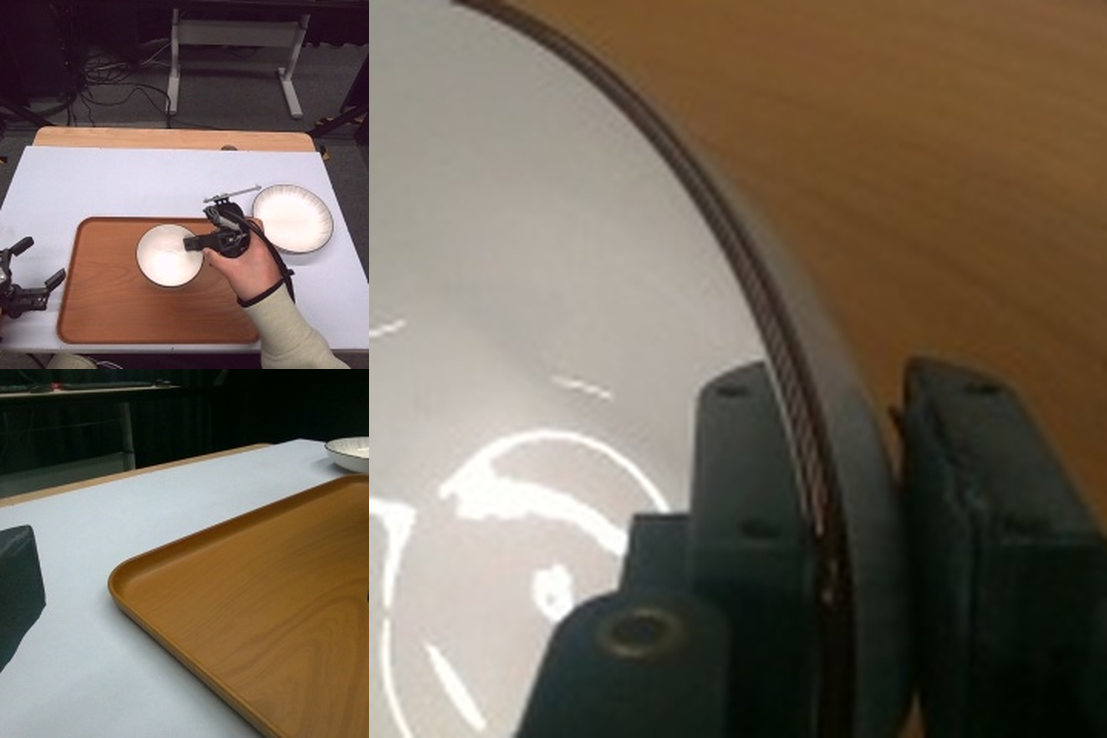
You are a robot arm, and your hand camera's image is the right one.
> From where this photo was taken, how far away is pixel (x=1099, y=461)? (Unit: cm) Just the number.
18.8
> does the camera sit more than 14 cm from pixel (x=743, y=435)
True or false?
false
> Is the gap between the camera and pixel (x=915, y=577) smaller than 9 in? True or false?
true
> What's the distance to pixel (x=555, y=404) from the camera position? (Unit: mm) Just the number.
155
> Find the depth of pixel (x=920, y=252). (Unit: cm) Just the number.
21.2
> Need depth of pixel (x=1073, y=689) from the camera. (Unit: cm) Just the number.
7.2
